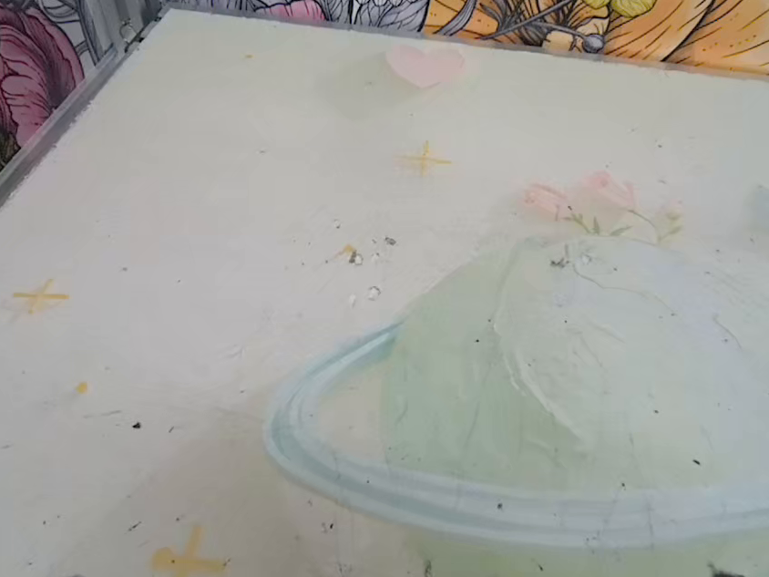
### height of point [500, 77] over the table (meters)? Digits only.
0.000

